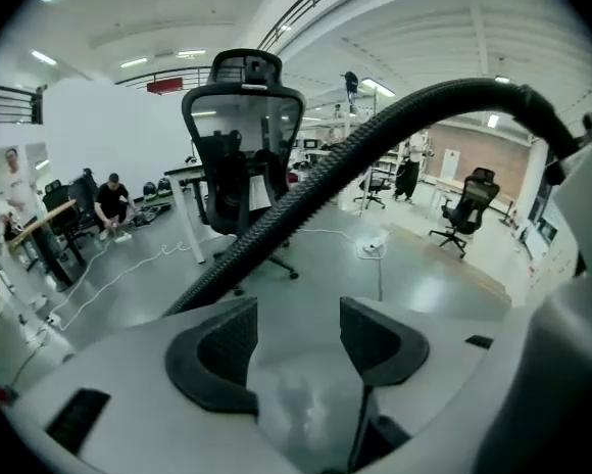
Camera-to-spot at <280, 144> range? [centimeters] about 63 centimeters
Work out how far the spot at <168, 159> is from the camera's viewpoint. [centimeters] about 277 centimeters
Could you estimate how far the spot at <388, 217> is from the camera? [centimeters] about 248 centimeters
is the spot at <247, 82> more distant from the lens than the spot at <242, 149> no
